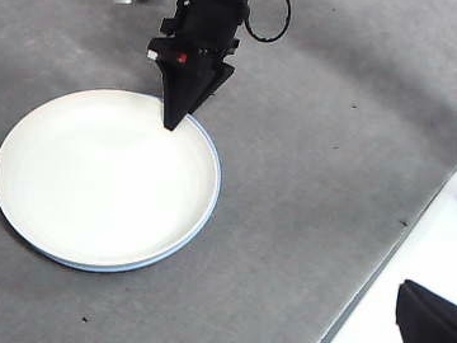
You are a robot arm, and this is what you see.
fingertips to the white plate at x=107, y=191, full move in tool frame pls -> left by 0.077 m; down by 0.151 m; forward by 0.404 m
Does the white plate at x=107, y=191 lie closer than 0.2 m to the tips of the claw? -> no
